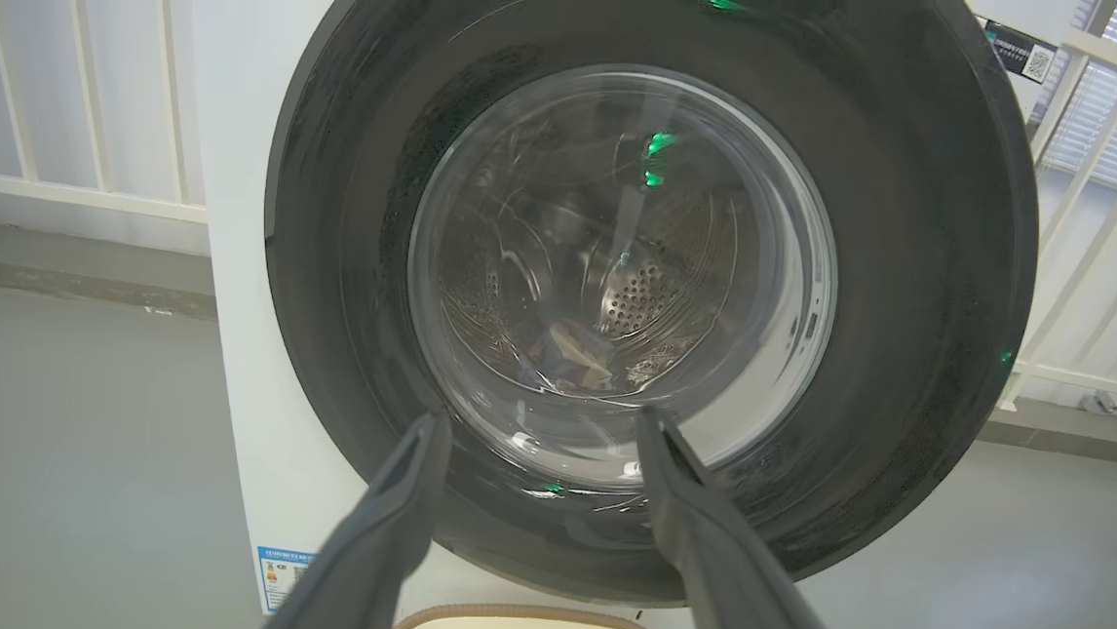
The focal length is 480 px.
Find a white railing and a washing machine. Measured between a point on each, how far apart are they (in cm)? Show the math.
White railing: at (26, 186), depth ≈ 88.2 cm
Washing machine: at (581, 211), depth ≈ 36.4 cm
Gap across the image ≈ 108.7 cm
Depth gap = 88.2 − 36.4 = 51.8 cm
Straight-line distance = √(gap across the image² + depth gap²) = √(108.7² + 51.8²) = 120.4 cm
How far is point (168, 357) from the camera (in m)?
0.861
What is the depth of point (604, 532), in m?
0.386
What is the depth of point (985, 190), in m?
0.228
